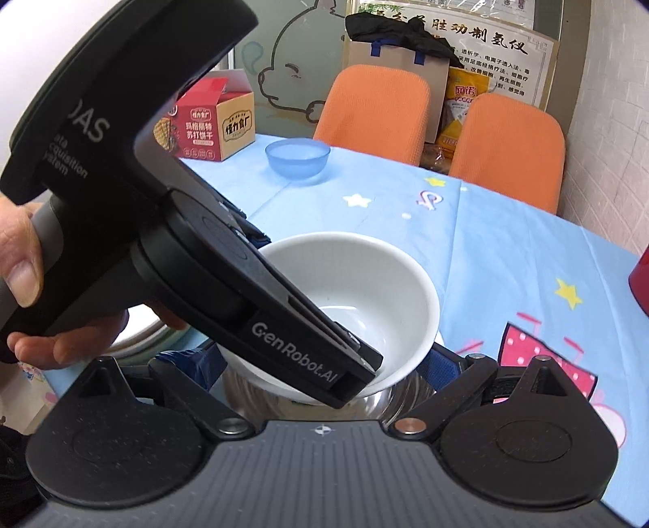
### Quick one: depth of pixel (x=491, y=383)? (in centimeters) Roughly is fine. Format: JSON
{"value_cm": 8}

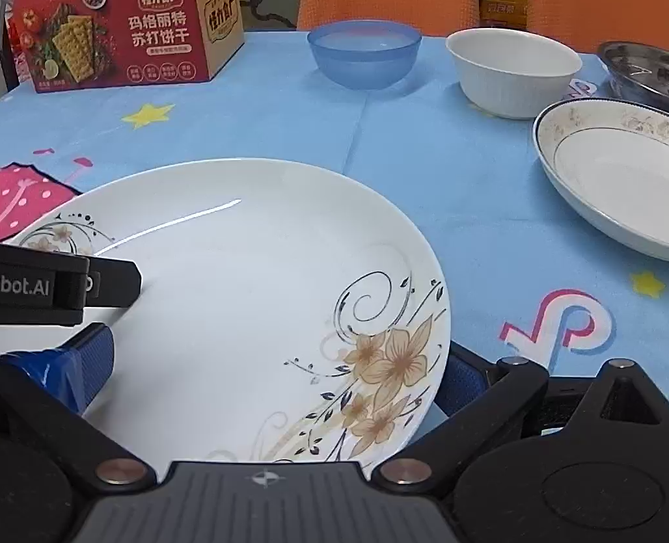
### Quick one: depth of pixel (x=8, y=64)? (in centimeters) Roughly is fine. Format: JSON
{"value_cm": 64}

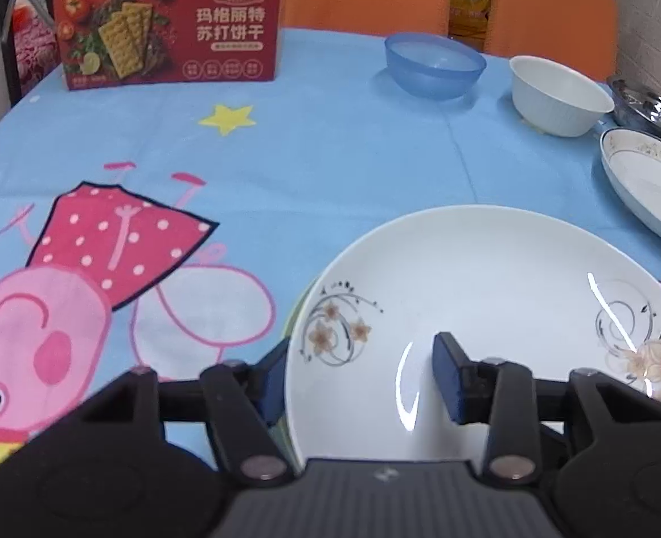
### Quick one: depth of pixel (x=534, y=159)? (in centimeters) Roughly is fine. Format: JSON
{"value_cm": 33}

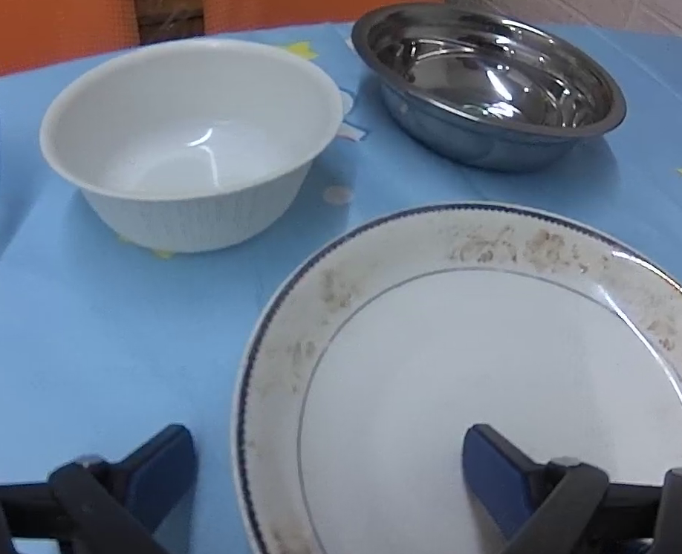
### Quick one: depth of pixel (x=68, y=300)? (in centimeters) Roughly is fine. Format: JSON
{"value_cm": 19}

